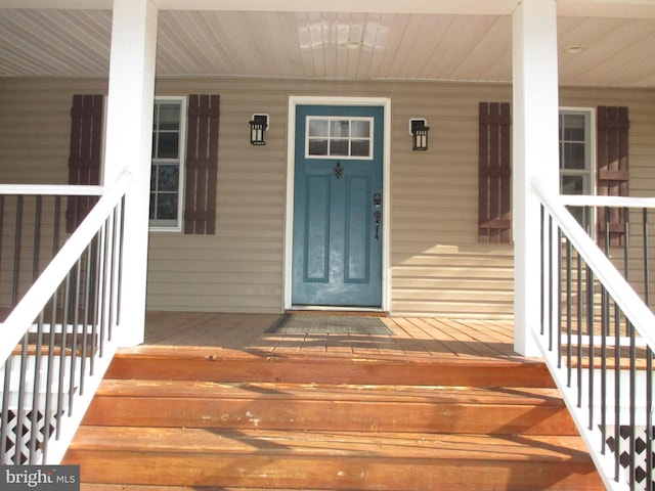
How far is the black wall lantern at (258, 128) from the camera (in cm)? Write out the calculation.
Opposite edges: (258, 113), (258, 145)
Real size ≈ 30.0 cm
Size in the image = 145 − 113 = 32 px
Focal length ≈ 480 px
Distance from the camera = focal length × real size ÷ size in the image = 480 × 30.0 ÷ 32 = 450.0 cm
